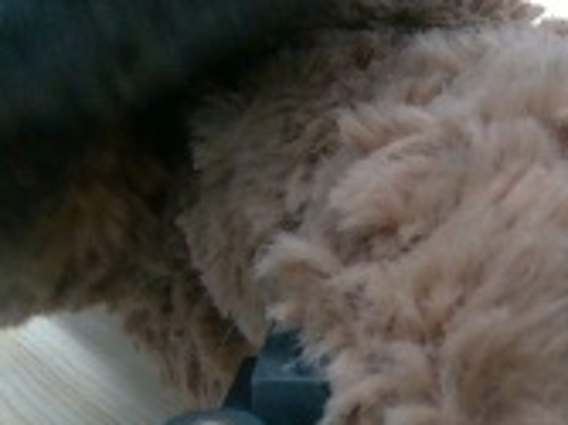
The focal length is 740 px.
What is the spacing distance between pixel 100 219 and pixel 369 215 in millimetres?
81

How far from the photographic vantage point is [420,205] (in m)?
0.083

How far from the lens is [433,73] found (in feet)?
0.339

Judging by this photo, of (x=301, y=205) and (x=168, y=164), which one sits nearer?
(x=301, y=205)

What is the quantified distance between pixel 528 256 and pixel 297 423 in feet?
0.098

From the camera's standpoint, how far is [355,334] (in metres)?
0.077

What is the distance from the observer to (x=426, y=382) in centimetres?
7.1

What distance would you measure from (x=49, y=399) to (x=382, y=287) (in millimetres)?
209

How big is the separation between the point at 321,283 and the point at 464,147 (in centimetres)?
2.4

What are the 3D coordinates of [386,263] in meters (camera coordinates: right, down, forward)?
(0.011, 0.006, 0.080)

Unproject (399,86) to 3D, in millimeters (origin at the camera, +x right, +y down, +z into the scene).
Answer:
(16, -17, 103)

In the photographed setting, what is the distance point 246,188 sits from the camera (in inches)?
4.22

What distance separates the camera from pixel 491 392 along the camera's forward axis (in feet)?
0.227

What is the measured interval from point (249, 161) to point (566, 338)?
56 mm

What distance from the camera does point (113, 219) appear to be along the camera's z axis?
15.2cm

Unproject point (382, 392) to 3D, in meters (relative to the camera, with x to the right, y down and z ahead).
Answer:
(0.010, 0.018, 0.071)

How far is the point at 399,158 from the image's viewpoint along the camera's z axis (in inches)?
3.48

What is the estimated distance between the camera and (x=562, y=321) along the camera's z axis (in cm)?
7.1

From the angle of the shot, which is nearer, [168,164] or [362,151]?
[362,151]

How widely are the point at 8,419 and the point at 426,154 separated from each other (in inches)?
8.36
